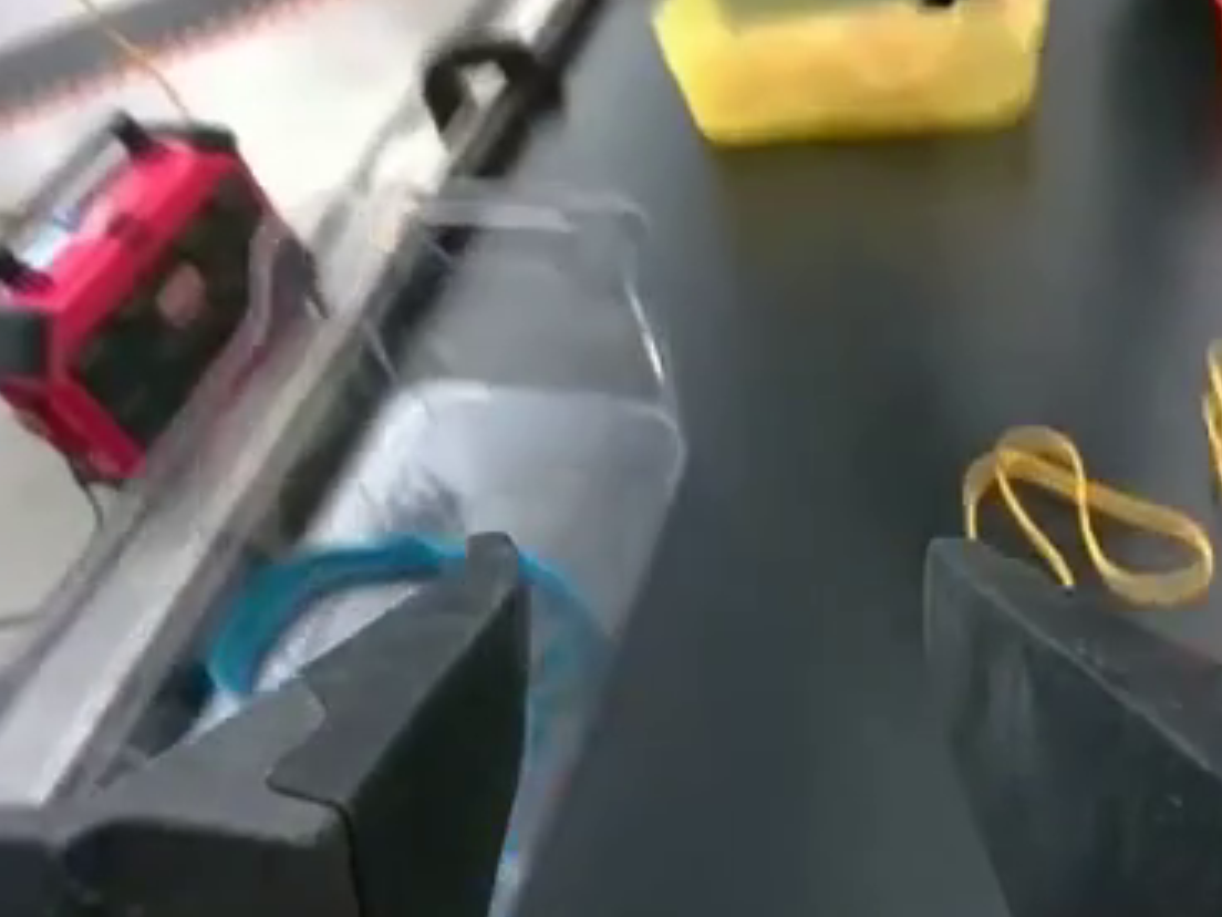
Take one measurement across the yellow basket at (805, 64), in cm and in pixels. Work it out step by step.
Real span ~ 18.3 cm
Opposite edges: (655, 27), (1043, 4)
Apparent span = sqrt((1043 - 655)**2 + (27 - 4)**2) = 389 px
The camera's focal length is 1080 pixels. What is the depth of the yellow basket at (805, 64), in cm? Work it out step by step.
Distance from the camera = focal length * real span / apparent span = 1080 * 18.3 / 389 = 50.8 cm
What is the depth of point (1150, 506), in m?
0.37
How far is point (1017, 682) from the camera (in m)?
0.08
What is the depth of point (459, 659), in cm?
7.8
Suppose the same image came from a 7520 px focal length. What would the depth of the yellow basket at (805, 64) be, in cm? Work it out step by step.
Distance from the camera = focal length * real span / apparent span = 7520 * 18.3 / 389 = 353.8 cm
